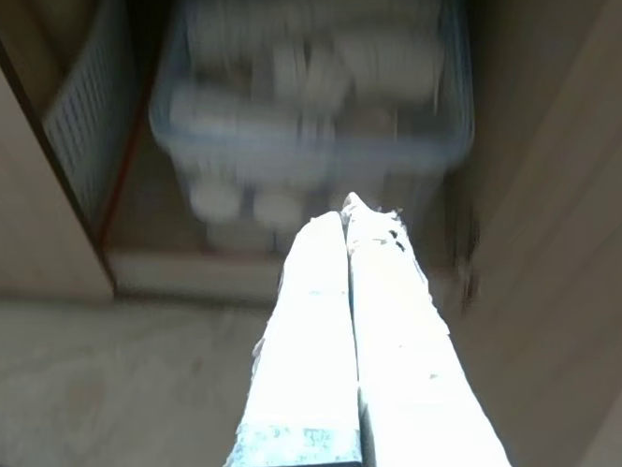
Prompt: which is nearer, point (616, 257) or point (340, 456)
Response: point (340, 456)

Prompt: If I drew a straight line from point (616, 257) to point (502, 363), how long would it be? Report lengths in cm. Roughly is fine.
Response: 21 centimeters

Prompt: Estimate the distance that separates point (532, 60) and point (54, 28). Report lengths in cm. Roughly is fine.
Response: 49 centimeters

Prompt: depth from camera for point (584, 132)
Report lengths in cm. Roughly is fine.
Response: 41 centimeters

